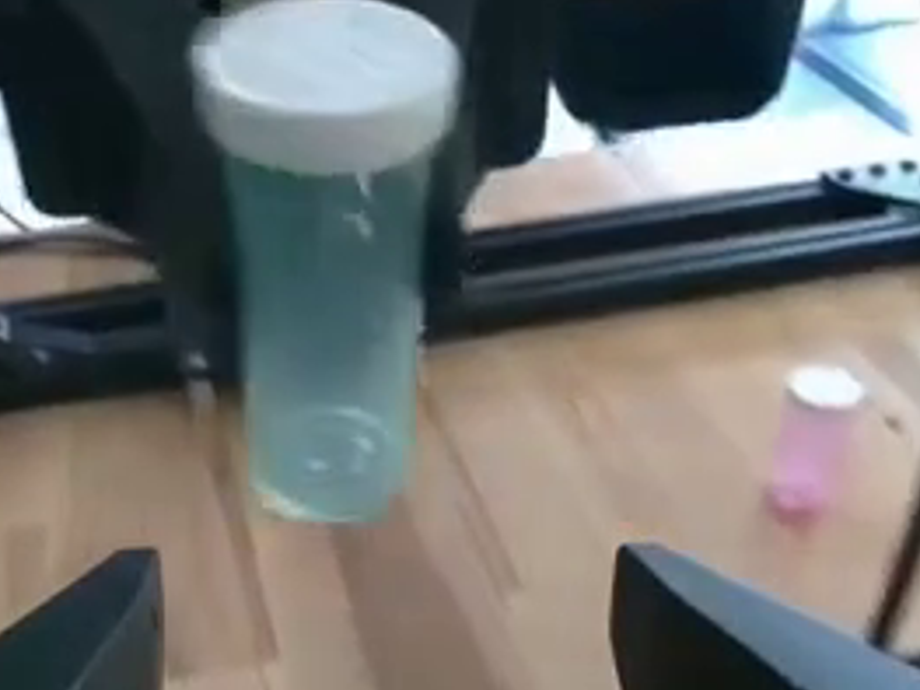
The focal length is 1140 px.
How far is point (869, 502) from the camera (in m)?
0.47
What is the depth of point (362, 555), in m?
0.47
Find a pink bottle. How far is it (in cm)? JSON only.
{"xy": [823, 401], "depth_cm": 43.0}
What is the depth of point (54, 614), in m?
0.09
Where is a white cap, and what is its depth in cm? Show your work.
Pixel: (327, 68)
Edge pixels: (197, 84), (456, 84)
Apparent size = 456 − 197 = 259 px
True size ≈ 2.6 cm
Distance = focal length × true size ÷ apparent size = 1140 × 2.6 ÷ 259 = 11.4 cm
